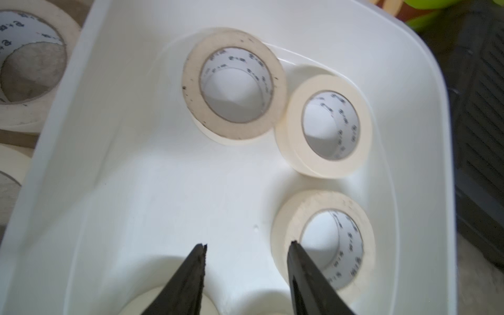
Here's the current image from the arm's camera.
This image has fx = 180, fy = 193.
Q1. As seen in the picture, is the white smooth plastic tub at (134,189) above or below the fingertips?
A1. above

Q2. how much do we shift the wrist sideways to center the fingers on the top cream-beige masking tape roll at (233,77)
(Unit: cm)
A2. left 2.1 centimetres

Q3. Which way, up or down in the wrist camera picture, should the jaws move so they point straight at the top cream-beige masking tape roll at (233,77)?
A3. up

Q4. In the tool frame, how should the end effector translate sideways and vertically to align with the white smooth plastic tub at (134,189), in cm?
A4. left 12.0 centimetres, down 2.5 centimetres

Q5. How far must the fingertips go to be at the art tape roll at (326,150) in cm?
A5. about 19.2 centimetres

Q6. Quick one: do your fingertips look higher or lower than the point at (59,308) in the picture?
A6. higher

